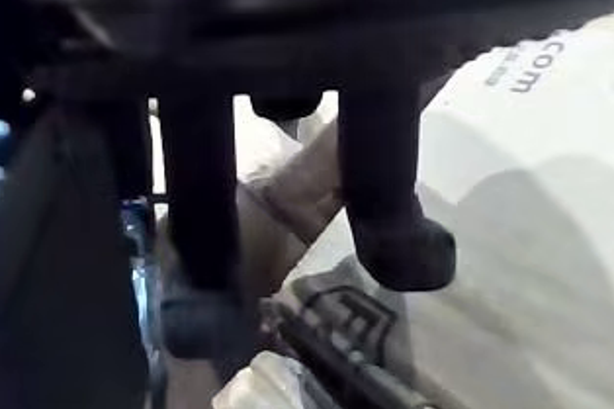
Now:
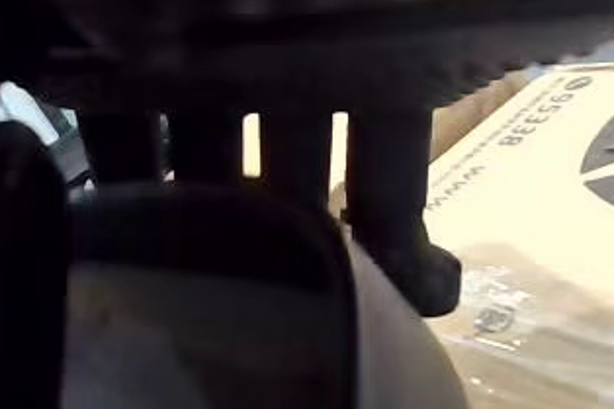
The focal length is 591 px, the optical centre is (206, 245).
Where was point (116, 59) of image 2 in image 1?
on the gripper
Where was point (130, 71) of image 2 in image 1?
on the gripper
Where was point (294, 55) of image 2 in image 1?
on the gripper
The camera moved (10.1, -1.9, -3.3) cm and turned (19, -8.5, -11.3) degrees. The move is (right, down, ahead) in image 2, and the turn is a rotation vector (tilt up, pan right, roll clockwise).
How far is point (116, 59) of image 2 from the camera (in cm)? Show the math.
Match in image 1: it moves with the camera, so can't triangulate
Depth by eye: about 5.9 cm
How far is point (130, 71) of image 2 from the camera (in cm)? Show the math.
Match in image 1: it moves with the camera, so can't triangulate
Depth by eye: about 6.2 cm
